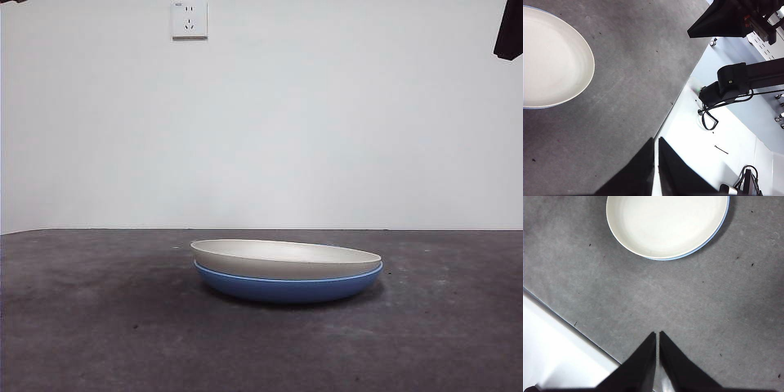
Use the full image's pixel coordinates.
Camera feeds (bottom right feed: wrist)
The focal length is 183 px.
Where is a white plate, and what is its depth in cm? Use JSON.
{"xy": [665, 222], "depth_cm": 33.3}
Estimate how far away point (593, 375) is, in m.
0.332
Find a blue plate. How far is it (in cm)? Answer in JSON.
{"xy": [717, 230], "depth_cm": 28.5}
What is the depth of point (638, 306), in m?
0.329
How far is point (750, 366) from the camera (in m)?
0.271
